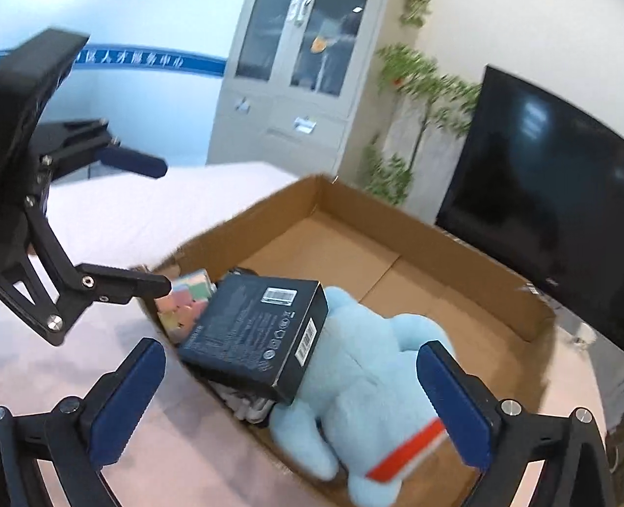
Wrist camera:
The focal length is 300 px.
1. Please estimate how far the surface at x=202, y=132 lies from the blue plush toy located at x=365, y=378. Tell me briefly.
Estimated: 1.626 m.
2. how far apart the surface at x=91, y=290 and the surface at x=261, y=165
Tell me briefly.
Around 1.068 m.
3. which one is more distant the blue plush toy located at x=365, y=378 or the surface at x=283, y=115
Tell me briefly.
Looks like the surface at x=283, y=115.
